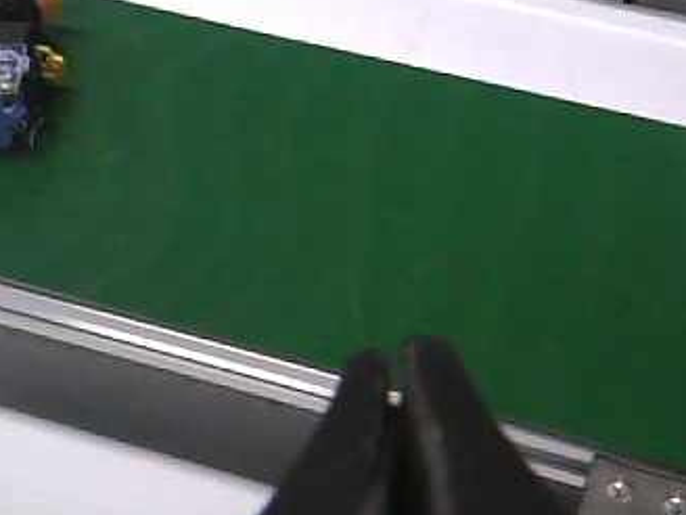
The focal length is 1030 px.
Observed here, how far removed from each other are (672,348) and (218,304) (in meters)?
0.138

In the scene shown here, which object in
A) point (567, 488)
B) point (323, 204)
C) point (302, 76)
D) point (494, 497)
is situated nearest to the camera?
point (494, 497)

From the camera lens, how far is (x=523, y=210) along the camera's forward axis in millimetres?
349

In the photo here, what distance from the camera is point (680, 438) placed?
292 millimetres

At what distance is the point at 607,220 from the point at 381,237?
0.255 feet

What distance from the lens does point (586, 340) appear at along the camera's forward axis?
0.314 m

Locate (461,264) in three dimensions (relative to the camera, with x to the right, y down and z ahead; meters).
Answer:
(0.038, 0.002, 0.333)

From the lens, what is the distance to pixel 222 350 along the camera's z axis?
12.21 inches

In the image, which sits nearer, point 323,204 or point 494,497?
point 494,497

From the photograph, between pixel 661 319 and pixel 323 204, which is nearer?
pixel 661 319

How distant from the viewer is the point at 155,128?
0.372 metres

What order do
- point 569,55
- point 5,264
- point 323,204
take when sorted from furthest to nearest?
point 569,55 > point 323,204 > point 5,264

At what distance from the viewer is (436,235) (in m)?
0.341

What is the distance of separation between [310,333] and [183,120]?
0.107 m

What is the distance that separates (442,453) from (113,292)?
24.5 cm

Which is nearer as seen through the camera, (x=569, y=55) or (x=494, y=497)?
(x=494, y=497)

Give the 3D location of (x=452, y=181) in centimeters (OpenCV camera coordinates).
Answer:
(3.8, -2.7, 35.8)

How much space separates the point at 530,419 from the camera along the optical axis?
0.969 ft

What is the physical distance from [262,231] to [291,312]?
0.115ft

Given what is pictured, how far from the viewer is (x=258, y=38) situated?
0.407 m

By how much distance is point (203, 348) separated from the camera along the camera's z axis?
31.2cm

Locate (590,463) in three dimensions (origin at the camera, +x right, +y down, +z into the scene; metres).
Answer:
(0.069, 0.057, 0.293)

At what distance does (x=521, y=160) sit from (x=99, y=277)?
0.150 metres
